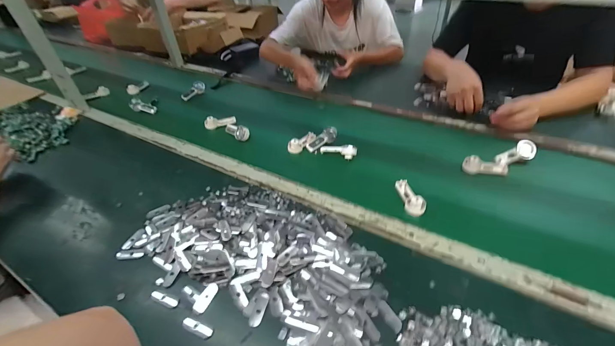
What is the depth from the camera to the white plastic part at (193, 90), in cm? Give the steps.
Edge pixels: (180, 97), (205, 84)
Physical span parallel to the image plane ≈ 10.6 cm
Span in the image = √((205 − 180)² + (97 − 84)²) = 28 px
Focal length ≈ 290 px
Distance = focal length × physical span / span in the image = 290 × 10.6 / 28 = 109.8 cm
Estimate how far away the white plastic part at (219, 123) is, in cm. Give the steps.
Edge pixels: (204, 122), (236, 122)
Physical span parallel to the image plane ≈ 10.4 cm
Span in the image = 236 − 204 = 32 px
Distance = focal length × physical span / span in the image = 290 × 10.4 / 32 = 94.2 cm
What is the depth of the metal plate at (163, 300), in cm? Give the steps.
Edge pixels: (151, 292), (177, 305)
Physical span parallel to the image plane ≈ 5.0 cm
Span in the image = √((177 − 151)² + (305 − 292)²) = 29 px
Distance = focal length × physical span / span in the image = 290 × 5.0 / 29 = 50.0 cm
